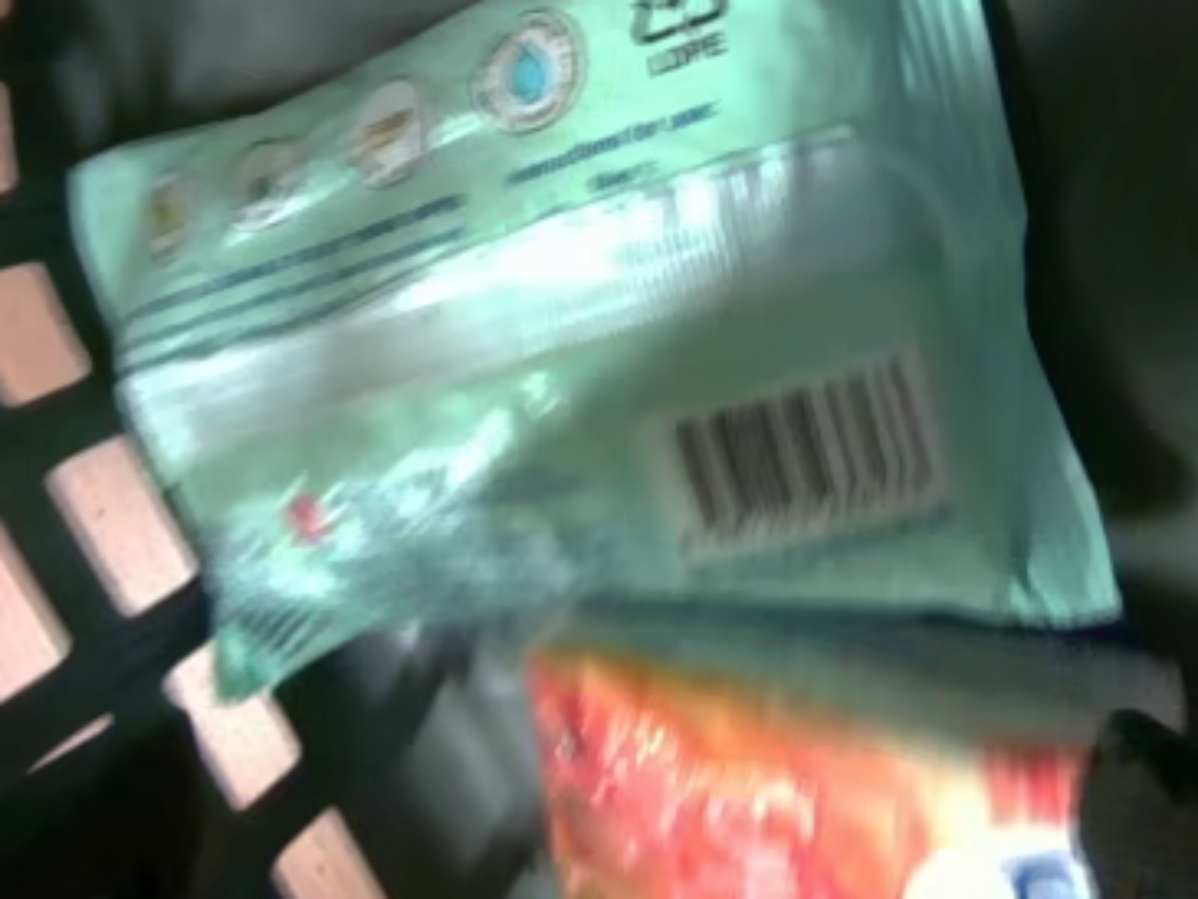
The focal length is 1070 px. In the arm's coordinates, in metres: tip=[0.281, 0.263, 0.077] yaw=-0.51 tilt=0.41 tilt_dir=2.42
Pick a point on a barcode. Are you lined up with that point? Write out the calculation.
Barcode: pixel (802, 460)
Where the gripper would land: (727, 605)
Gap right in the image ~ 0.006 m
Gap up in the image ~ 0.017 m
Image right, in the arm's axes = (cos(yaw), sin(yaw)) = (cos(-0.51), sin(-0.51)) = (0.873, -0.488)
Image up, in the arm's axes = (-sin(yaw), cos(yaw)) = (0.488, 0.873)
Move = gap right * image right + gap up * image up = 0.006 * (0.873, -0.488) + 0.017 * (0.488, 0.873) = (0.014, 0.012) m
New position = tip + move = (0.281, 0.263) + (0.014, 0.012) = (0.295, 0.275) m
Distance to move = sqrt(0.014**2 + 0.012**2) = 0.018 m
Lined up (within 0.02 m)? 0.018 < 0.02, so yes
